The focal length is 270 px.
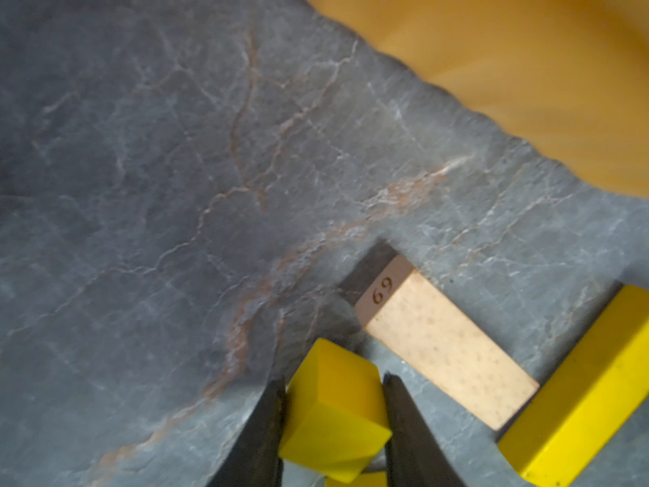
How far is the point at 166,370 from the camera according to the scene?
97 millimetres

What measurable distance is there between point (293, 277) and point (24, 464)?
114 millimetres

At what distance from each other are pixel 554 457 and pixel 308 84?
168 millimetres

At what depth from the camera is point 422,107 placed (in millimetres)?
86

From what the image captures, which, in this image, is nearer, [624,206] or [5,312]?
[5,312]

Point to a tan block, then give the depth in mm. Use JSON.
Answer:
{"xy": [444, 341], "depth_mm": 93}

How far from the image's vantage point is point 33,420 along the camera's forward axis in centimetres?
9.4

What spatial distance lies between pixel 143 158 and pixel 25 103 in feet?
0.095

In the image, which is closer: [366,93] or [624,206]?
[366,93]

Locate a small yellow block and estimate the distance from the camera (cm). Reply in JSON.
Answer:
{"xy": [335, 408], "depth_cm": 7.2}

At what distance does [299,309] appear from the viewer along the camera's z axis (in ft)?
0.321

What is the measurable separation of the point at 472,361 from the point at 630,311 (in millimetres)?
73

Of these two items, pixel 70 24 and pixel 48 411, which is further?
pixel 48 411

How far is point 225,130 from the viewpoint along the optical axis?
79 millimetres

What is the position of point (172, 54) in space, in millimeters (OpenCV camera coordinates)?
(-40, -47, 73)

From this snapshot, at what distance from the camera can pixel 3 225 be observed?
0.255 feet

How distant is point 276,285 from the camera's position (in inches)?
3.71

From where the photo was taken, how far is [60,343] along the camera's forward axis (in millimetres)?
89

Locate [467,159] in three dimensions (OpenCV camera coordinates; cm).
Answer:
(4.9, -2.7, 9.2)
